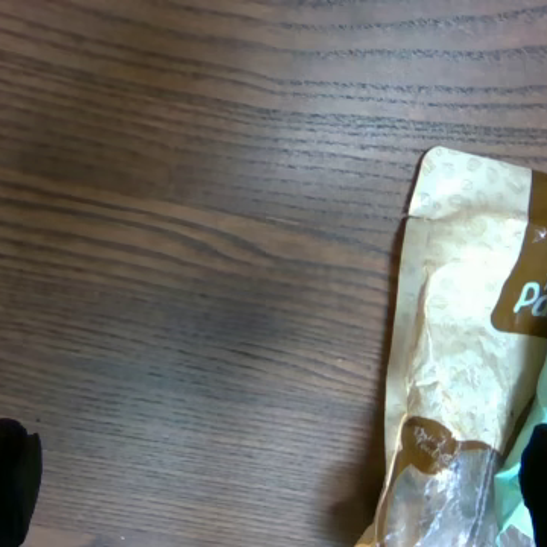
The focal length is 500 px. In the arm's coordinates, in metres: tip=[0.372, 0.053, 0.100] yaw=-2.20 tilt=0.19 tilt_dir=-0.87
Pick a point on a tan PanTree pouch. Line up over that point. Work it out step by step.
Tan PanTree pouch: pixel (500, 218)
Going straight down, the gripper lands at: (252, 287)
Offset right in the picture ≈ 0.094 m
Offset up in the picture ≈ 0.030 m
Picture right, in the arm's axes = (cos(yaw), sin(yaw)) = (cos(-2.20), sin(-2.20)) = (-0.589, -0.808)
Picture up, in the arm's axes = (-sin(yaw), cos(yaw)) = (0.808, -0.589)
Move = offset right · picture right + offset up · picture up = 0.094 · (-0.589, -0.808) + 0.030 · (0.808, -0.589) = (-0.031, -0.094) m
Goal = tip + move = (0.372, 0.053) + (-0.031, -0.094) = (0.341, -0.041) m
Distance to move = √((-0.031)² + (-0.094)²) = 0.099 m
Lined up to begin with (within 0.02 m)? 0.099 ≥ 0.02, so no
